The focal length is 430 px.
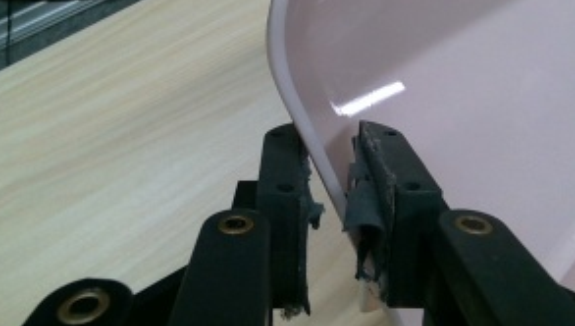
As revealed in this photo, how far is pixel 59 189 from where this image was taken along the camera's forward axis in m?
0.279

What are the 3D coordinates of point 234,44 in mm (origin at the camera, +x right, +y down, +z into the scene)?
(-38, -87, 307)

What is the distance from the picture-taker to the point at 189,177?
0.918 ft

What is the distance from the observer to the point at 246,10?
0.315 m

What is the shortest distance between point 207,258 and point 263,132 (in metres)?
0.225

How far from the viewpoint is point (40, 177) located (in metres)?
0.281

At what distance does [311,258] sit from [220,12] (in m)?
0.189

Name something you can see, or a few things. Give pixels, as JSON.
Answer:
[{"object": "lid", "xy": [515, 50]}]

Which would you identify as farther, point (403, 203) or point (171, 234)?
point (171, 234)

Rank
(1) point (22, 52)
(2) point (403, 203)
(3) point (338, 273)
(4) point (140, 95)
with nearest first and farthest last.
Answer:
(2) point (403, 203)
(3) point (338, 273)
(4) point (140, 95)
(1) point (22, 52)

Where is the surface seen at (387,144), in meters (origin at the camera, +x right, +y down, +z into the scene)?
(0.023, -0.004, 0.098)

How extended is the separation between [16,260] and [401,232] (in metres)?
0.269

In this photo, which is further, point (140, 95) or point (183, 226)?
point (140, 95)

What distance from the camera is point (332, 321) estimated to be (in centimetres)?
25.5

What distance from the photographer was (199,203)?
0.275 metres

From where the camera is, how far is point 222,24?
311mm

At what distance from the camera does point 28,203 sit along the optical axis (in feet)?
0.907

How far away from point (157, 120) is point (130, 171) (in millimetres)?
39
